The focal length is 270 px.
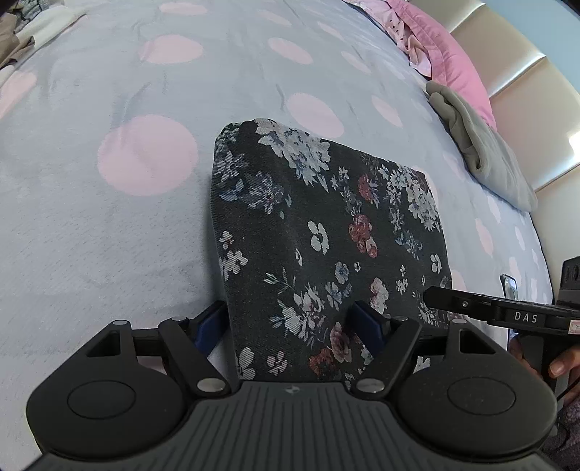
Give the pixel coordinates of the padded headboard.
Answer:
(526,73)

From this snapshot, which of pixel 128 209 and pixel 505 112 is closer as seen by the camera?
pixel 128 209

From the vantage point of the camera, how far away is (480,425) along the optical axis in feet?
0.13

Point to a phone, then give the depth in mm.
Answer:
(508, 286), 361 mm

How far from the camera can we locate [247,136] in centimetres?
13.2

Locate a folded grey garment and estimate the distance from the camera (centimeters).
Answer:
(482, 152), 42.0 centimeters

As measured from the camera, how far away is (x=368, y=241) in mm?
169

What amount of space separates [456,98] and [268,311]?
63.8 centimetres

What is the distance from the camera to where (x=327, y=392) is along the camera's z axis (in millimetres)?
61

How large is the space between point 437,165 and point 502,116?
2.911 ft

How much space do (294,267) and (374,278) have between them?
6.5 cm

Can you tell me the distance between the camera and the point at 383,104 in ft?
1.21

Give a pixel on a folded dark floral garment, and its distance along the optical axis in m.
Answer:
[326, 232], 0.149 m

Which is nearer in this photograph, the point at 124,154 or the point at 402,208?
the point at 124,154

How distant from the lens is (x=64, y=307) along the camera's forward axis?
10.6cm

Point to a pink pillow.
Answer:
(453, 54)

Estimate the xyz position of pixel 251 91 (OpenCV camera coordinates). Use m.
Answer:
(-0.038, -0.155, 0.232)

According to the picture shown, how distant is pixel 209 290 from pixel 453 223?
1.079 feet

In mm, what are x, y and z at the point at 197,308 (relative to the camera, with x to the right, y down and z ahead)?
(-52, 33, 144)

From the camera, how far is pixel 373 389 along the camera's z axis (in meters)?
0.06

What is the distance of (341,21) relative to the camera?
0.53m

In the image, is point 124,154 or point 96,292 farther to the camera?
point 124,154
